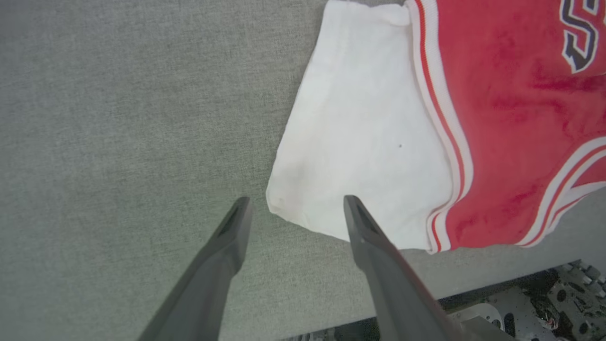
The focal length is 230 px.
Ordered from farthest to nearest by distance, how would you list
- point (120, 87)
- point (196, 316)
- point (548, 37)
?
1. point (548, 37)
2. point (120, 87)
3. point (196, 316)

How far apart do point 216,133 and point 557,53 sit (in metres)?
0.264

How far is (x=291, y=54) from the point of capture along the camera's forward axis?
0.149m

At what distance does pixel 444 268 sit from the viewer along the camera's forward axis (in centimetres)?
18.0

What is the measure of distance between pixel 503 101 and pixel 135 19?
25.5cm

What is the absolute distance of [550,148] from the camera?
0.176 metres

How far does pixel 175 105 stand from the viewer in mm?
141

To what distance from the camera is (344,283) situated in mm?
176

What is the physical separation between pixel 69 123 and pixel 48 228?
0.069 m

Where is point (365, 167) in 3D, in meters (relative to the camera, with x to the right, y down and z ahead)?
(0.043, 0.003, 0.158)

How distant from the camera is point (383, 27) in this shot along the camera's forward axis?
0.498ft

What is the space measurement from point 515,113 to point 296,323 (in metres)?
0.231

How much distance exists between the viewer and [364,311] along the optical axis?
181 mm

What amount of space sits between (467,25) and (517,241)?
170 millimetres

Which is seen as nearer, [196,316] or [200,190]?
[196,316]

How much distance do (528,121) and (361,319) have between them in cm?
20.3

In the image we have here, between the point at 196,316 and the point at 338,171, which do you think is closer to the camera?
the point at 196,316

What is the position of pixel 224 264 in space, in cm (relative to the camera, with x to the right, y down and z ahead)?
(-2.4, 3.2, 7.2)

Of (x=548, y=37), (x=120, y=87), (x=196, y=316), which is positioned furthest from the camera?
(x=548, y=37)

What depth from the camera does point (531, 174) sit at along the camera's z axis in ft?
0.580

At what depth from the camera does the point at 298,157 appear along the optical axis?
0.152 m

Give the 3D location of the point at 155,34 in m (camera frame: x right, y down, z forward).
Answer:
(-0.088, -0.077, 0.136)
